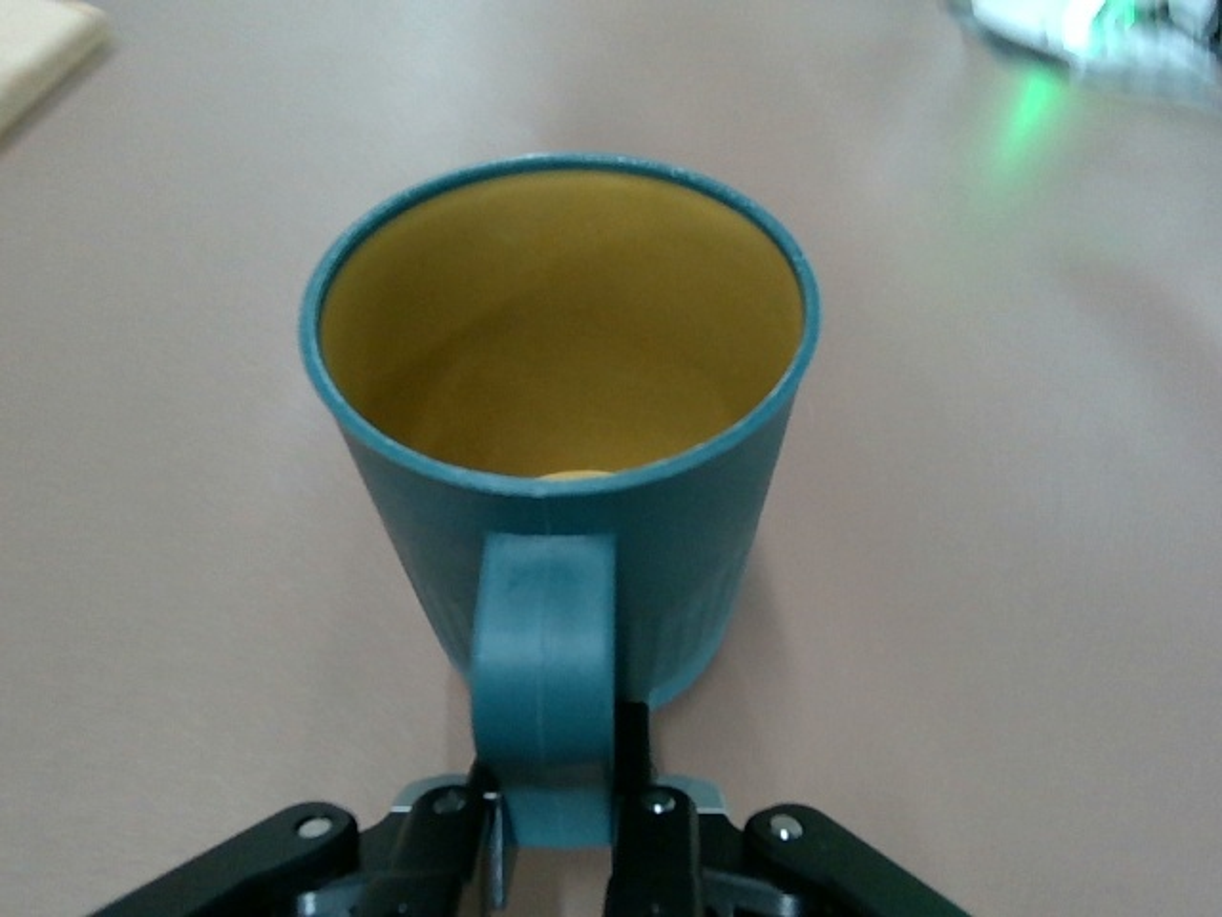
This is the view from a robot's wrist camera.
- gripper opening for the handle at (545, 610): 1.8 cm
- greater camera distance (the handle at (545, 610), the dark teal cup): the dark teal cup
